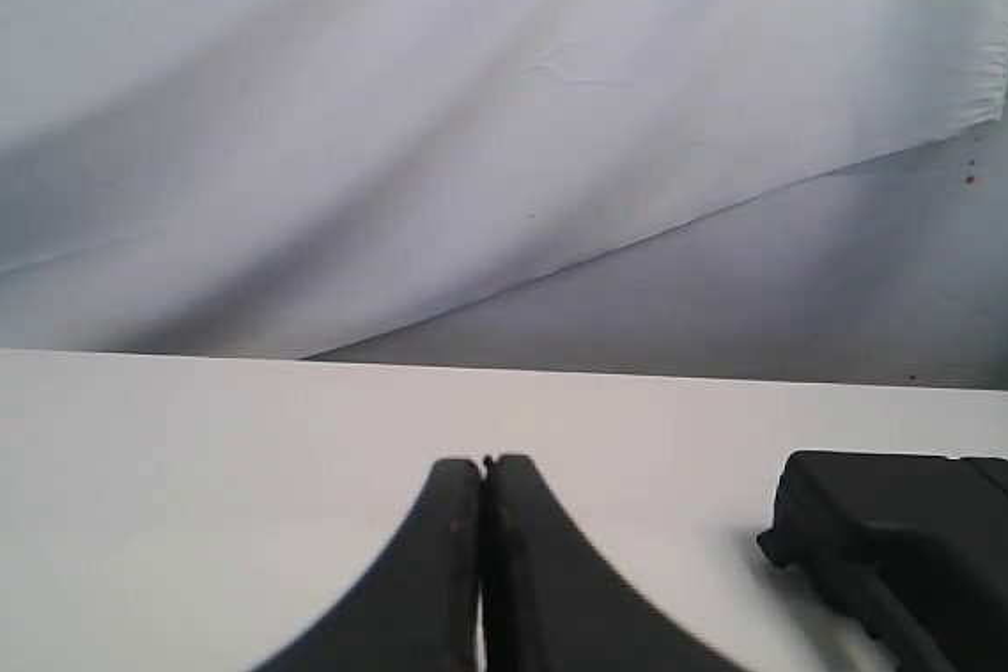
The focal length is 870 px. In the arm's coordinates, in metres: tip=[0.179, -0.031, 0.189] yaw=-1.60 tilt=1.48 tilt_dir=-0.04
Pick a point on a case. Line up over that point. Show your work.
Case: at (922, 539)
Spot straight below the gripper: below the image
Error right in the image ≈ 0.241 m
Error up in the image ≈ 0.255 m
Image right, in the arm's axes = (cos(yaw), sin(yaw)) = (cos(-1.60), sin(-1.60)) = (-0.029, -1.000)
Image up, in the arm's axes = (-sin(yaw), cos(yaw)) = (1.000, -0.029)
Move = error right * image right + error up * image up = 0.241 * (-0.029, -1.000) + 0.255 * (1.000, -0.029) = (0.248, -0.248) m
Goal = tip + move = (0.179, -0.031) + (0.248, -0.248) = (0.427, -0.279) m
Distance to move = sqrt(0.248^2 + (-0.248)^2) = 0.351 m
Lined up to begin with (within 0.02 m)? 0.351 >= 0.02, so no
